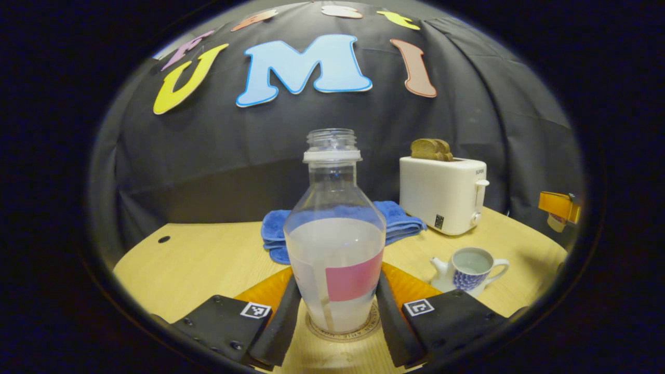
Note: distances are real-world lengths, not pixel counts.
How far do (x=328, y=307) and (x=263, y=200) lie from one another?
39.4 centimetres

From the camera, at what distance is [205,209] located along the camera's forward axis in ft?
1.401

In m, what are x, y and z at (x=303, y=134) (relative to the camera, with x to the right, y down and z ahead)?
(-0.075, -0.165, 0.393)

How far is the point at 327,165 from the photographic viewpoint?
0.094 m

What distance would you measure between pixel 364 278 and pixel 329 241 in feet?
0.135

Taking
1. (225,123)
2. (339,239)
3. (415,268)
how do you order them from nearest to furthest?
(339,239)
(415,268)
(225,123)

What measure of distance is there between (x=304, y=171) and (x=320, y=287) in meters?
0.358

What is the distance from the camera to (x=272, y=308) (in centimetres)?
7.1

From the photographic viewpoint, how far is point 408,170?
0.398 metres

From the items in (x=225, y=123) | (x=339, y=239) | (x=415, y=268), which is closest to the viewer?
(x=339, y=239)

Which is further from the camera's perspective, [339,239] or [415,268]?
[415,268]

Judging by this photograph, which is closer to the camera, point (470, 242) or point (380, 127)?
point (470, 242)

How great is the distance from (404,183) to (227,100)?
0.579m

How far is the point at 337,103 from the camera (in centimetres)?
38.0

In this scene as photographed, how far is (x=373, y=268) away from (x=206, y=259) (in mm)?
377

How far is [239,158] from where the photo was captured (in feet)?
1.283

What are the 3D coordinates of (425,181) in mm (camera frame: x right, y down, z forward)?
(212, -27, 340)

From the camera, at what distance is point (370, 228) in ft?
0.299

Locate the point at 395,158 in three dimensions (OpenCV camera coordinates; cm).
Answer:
(17.9, -10.9, 44.5)

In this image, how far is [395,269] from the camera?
119mm

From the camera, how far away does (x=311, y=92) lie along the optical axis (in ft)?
1.200

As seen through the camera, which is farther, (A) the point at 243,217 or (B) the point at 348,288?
(A) the point at 243,217

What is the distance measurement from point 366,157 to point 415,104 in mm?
264
